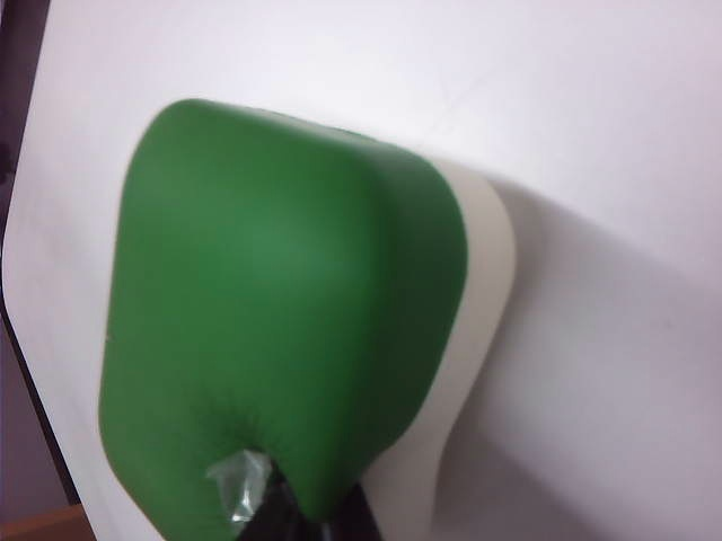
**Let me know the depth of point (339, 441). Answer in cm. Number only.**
8.3

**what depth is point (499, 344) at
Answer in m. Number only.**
0.124

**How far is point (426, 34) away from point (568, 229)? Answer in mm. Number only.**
68

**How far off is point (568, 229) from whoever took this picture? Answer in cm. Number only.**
11.4

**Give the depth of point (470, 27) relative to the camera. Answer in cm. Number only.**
13.3

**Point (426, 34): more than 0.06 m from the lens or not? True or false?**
True.

